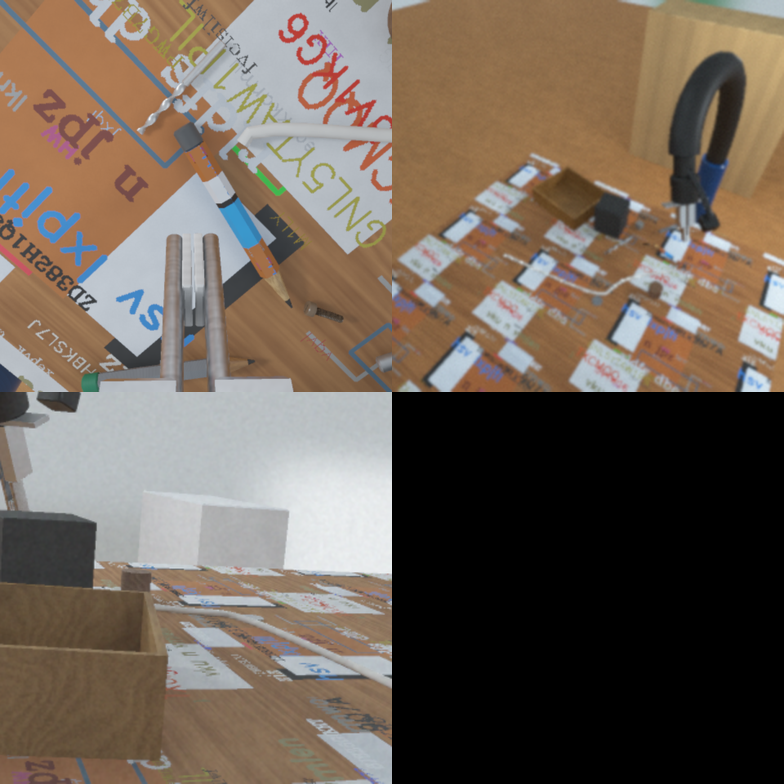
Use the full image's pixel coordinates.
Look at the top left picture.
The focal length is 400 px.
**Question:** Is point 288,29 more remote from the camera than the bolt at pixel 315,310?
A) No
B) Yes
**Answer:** A

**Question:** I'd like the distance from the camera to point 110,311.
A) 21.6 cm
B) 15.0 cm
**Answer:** A

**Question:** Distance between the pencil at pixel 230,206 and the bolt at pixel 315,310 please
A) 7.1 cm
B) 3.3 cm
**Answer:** A

